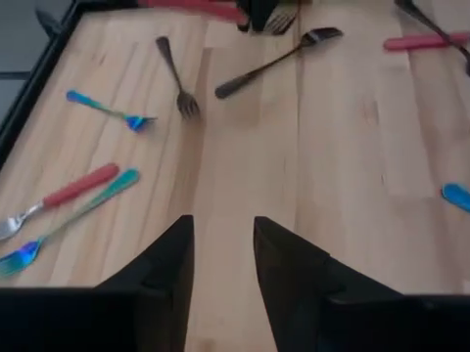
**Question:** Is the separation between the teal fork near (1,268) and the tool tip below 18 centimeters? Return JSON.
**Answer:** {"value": false}

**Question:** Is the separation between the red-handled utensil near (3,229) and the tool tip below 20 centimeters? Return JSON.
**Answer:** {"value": false}

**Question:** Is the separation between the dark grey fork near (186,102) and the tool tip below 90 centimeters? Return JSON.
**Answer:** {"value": true}

